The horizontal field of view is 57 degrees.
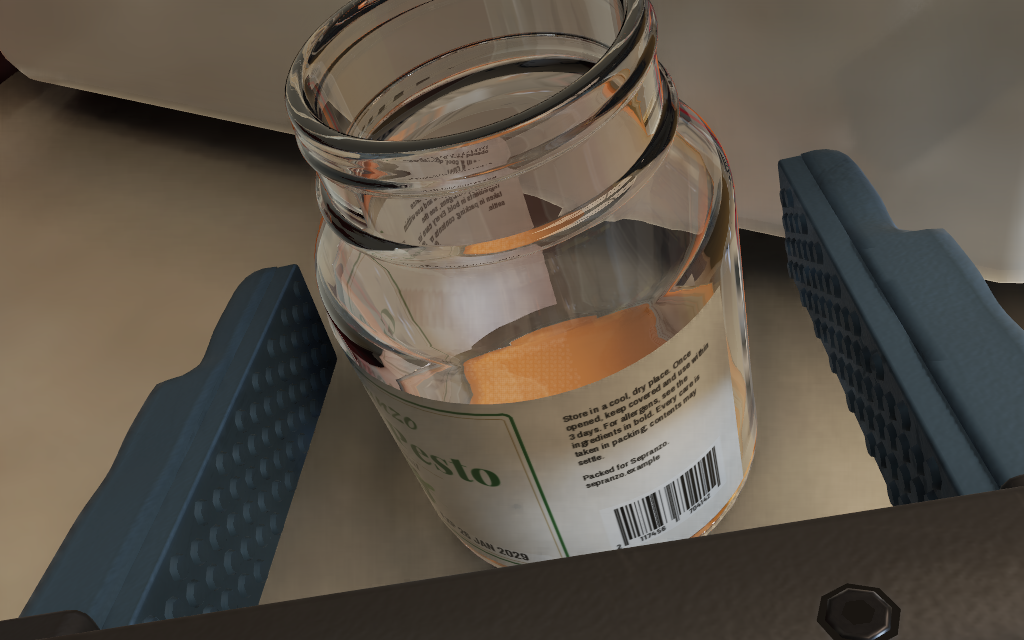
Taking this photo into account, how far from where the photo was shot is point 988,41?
0.403 feet

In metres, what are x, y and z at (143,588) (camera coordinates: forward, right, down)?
(0.095, -0.038, 0.027)

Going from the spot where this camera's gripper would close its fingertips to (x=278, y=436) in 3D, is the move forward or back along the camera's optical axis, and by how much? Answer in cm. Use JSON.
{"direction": "back", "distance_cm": 2.0}

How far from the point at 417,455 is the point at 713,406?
43 mm

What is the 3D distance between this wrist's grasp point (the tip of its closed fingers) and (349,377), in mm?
65

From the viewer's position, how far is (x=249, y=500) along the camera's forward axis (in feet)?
0.395

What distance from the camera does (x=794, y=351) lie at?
0.175 m

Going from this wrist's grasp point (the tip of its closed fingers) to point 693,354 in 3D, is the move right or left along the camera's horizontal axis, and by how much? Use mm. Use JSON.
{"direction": "right", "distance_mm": 18}

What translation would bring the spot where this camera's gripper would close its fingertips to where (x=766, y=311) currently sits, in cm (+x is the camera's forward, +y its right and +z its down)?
(3.1, 4.5, 0.7)

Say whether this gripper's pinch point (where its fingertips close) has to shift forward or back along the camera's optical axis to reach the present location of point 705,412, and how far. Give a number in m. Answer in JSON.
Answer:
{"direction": "back", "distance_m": 0.023}

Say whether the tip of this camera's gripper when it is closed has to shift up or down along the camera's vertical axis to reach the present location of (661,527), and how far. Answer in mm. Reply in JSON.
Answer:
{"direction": "down", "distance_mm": 40}

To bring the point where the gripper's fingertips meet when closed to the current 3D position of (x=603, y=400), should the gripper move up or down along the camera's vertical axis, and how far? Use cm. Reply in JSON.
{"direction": "down", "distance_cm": 1.9}

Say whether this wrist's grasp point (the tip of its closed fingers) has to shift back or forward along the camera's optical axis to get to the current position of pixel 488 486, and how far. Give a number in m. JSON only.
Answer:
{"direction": "back", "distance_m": 0.022}

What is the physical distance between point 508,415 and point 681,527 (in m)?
0.042

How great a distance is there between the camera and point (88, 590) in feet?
0.314

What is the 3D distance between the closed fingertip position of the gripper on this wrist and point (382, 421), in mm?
56

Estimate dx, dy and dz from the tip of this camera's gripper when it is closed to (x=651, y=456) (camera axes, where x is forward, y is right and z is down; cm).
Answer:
(-2.5, 1.4, 2.8)

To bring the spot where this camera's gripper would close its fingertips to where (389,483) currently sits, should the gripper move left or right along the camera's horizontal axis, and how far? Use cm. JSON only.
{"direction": "left", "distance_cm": 2.8}

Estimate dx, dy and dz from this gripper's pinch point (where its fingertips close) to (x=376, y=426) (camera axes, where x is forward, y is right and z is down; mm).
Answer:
(36, -32, 30)

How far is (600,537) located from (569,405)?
0.104ft
